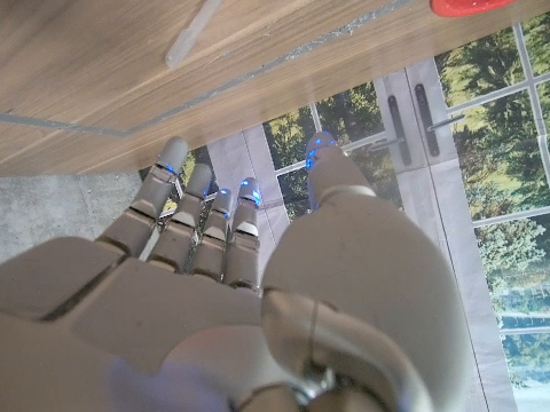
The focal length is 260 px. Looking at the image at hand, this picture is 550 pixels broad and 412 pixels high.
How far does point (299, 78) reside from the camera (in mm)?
383

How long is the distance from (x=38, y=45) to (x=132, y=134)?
0.230m

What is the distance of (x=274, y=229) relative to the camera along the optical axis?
0.608m

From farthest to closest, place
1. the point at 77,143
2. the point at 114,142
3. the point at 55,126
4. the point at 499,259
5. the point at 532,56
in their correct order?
the point at 499,259, the point at 532,56, the point at 114,142, the point at 77,143, the point at 55,126

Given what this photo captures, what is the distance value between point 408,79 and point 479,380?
1.822ft

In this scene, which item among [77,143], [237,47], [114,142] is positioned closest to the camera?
[237,47]

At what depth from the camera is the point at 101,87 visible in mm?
231

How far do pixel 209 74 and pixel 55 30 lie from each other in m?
0.147

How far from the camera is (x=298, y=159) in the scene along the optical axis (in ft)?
1.878

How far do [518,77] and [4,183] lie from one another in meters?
0.858

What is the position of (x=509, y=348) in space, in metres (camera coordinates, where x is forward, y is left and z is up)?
(0.523, -0.432, -0.247)

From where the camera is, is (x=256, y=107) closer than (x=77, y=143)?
No

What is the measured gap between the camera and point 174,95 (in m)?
0.300

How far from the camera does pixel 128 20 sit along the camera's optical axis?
6.62 inches

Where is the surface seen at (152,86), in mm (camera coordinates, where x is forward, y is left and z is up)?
(261, 130, 117)

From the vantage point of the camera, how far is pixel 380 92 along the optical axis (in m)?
0.518

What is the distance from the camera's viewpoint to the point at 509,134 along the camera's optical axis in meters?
0.483

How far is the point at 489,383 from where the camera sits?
0.539 metres

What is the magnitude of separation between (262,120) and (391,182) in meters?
0.282

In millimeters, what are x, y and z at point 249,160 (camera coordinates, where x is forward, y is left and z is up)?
(599, 63, 97)

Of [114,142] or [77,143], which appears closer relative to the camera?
[77,143]

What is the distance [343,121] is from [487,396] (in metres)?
0.574

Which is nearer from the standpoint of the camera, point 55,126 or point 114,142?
point 55,126
